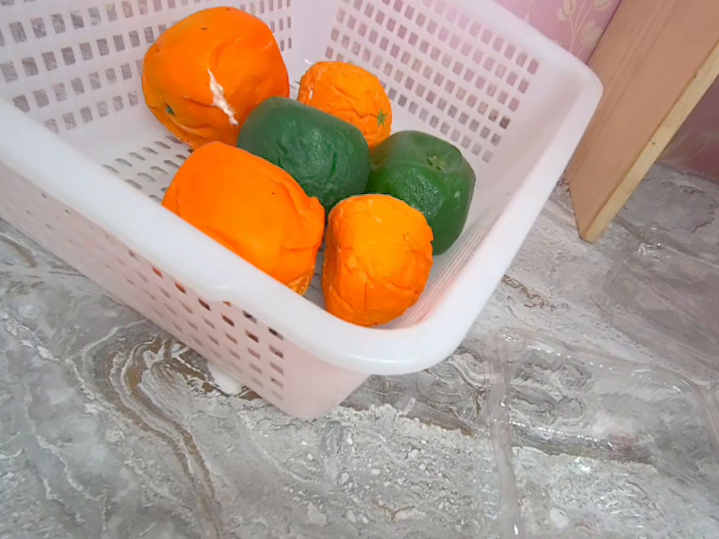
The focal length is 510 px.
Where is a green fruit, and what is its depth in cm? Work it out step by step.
Pixel: (421, 171)
Edges: (382, 142), (466, 219)
Span in pixels = sqrt((466 - 382)^2 + (219 - 142)^2) = 114 px
Physical span ≈ 6.6 cm
Depth = focal length * physical span / span in pixels = 510 * 6.6 / 114 = 29.5 cm
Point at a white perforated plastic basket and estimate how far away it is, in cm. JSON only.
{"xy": [6, 3], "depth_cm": 23.0}
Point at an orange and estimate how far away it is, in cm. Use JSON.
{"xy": [234, 193], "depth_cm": 21.4}
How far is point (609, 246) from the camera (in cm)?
45.7
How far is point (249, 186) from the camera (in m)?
0.218
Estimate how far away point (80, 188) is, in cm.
14.4
